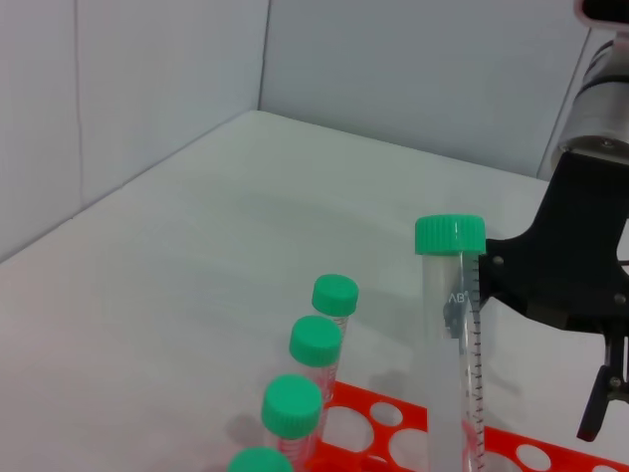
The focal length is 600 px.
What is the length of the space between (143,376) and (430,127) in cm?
54.6

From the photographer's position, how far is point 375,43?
77.1 cm

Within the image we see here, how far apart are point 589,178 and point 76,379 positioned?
0.31 meters

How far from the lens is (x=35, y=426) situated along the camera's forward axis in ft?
1.08

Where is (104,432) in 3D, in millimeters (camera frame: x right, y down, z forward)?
(-115, 108, 332)

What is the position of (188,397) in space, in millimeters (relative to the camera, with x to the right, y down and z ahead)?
(-75, 97, 363)

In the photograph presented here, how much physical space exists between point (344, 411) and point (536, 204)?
1.587 feet

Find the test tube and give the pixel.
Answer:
(452, 345)

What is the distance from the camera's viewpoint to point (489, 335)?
0.47 m

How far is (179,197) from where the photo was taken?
0.58m

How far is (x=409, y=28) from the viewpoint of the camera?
0.75 metres

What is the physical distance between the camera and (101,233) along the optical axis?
50.1 centimetres

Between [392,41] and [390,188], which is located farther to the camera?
[392,41]

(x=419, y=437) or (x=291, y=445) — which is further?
(x=419, y=437)

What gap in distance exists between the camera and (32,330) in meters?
0.39

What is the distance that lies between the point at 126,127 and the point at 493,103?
0.45 meters

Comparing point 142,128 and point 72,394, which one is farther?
point 142,128

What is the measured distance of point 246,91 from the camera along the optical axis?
0.80 m
